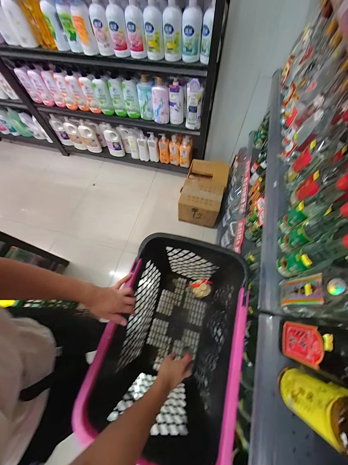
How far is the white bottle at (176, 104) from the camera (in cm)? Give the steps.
Edges: (176, 77), (175, 125)
Real size ≈ 30.2 cm
Apparent size = √((176 − 175)² + (125 − 77)²) = 48 px
Focal length ≈ 170 px
Depth = focal length × real size / apparent size = 170 × 30.2 / 48 = 107.0 cm
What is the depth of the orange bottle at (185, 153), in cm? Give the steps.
Edges: (187, 135), (183, 167)
Real size ≈ 25.9 cm
Apparent size = √((187 − 183)² + (167 − 135)²) = 32 px
Depth = focal length × real size / apparent size = 170 × 25.9 / 32 = 137.6 cm
